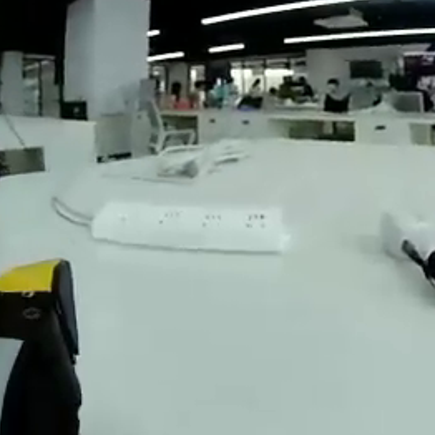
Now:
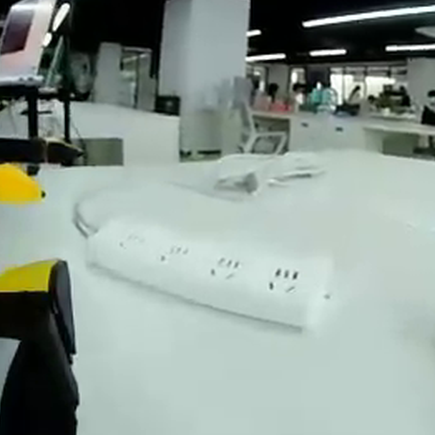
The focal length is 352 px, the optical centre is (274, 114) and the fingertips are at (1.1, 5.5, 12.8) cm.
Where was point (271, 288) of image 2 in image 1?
[247, 227]
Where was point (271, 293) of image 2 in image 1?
[248, 231]
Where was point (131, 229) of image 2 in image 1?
[126, 206]
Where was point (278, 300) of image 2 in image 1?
[253, 235]
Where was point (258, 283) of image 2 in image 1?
[236, 226]
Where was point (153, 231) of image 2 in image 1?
[143, 205]
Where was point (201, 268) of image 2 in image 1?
[193, 223]
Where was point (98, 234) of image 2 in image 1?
[99, 215]
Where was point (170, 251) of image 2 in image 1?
[165, 216]
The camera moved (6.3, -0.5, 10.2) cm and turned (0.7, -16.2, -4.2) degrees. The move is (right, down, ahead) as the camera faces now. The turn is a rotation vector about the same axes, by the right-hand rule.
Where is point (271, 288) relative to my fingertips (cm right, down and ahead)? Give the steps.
Same point in image 1: (247, 227)
Lens distortion: large, but it has little effect on this depth
Without the rotation = (247, 227) rotated by (-0.7, 16.2, 4.2) degrees = (339, 235)
Parallax in x = 339 - 271 = 68 px
Pixels from centre = 339 - 274 = 65 px
Depth = (focal length * move right - pixels from centre * move ahead) / parallax = (352 * 6.3 - 65 * 10.2) / 68 = (2217.6 - 663) / 68 = 1554.6 / 68 = 22.9 cm
Right of the camera ~ -0.2 cm
Down from the camera ~ 12.3 cm
From the fingertips = (right, down, depth) - fingertips = (-0.2, 12.3, 22.9) - (1.1, 5.5, 12.8) = (-1.3, 6.8, 10.1) cm
Would the fingertips close on that exact spot? no
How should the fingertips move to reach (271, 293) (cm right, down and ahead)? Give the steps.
Same point in image 1: (248, 231)
Lens distortion: large, but it has little effect on this depth
Without the rotation = (248, 231) rotated by (-0.7, 16.2, 4.2) degrees = (340, 239)
Parallax in x = 340 - 271 = 69 px
Pixels from centre = 340 - 274 = 66 px
Depth = (focal length * move right - pixels from centre * move ahead) / parallax = (352 * 6.3 - 66 * 10.2) / 69 = (2217.6 - 673.2) / 69 = 1544.4 / 69 = 22.4 cm
Right of the camera ~ -0.2 cm
Down from the camera ~ 12.4 cm
From the fingertips = (right, down, depth) - fingertips = (-0.2, 12.4, 22.4) - (1.1, 5.5, 12.8) = (-1.3, 6.9, 9.6) cm
Would the fingertips close on that exact spot? no
